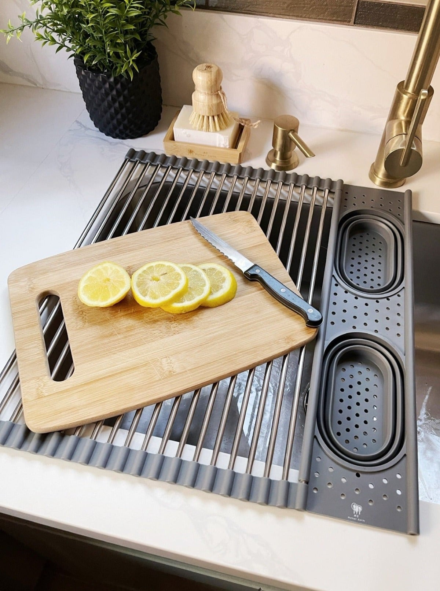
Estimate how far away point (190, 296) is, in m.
0.71
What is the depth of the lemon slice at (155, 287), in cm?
71.6
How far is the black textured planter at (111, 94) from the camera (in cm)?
96.2
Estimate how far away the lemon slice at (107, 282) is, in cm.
72.1
